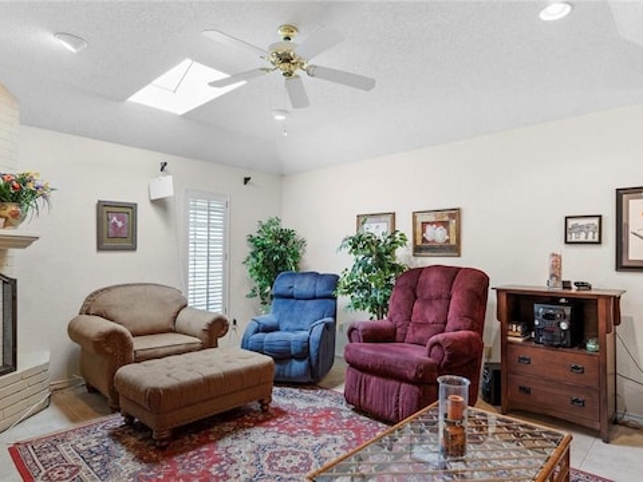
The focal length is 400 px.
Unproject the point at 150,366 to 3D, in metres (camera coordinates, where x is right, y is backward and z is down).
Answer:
(-1.22, -3.08, 0.91)

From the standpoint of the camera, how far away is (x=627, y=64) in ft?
8.06

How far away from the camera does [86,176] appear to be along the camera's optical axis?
4183 millimetres

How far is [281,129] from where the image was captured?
4.39 m

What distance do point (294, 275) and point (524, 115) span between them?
2869mm

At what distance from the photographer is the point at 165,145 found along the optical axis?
4.54 meters

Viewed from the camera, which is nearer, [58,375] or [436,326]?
[436,326]

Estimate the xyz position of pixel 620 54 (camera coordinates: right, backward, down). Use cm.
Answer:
(191, -238, -119)

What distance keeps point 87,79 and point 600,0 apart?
350 cm

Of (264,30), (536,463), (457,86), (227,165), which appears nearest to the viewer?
(536,463)

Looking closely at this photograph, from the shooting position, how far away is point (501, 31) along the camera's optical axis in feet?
7.50

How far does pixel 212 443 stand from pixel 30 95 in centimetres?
309

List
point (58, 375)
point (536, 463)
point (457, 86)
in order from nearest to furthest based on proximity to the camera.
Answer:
point (536, 463) → point (457, 86) → point (58, 375)

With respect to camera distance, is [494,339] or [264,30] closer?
[264,30]

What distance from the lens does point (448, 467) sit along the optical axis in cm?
161

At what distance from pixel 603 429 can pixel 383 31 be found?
294 centimetres

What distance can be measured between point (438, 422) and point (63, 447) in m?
2.39

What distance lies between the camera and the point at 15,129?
3.53m

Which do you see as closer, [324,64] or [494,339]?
[324,64]

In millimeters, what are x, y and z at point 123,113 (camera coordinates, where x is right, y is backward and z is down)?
(-1812, -3953, -1190)

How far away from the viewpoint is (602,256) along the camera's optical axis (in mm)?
2962

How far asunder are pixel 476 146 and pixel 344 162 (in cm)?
169

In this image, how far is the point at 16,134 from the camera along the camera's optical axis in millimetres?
3555
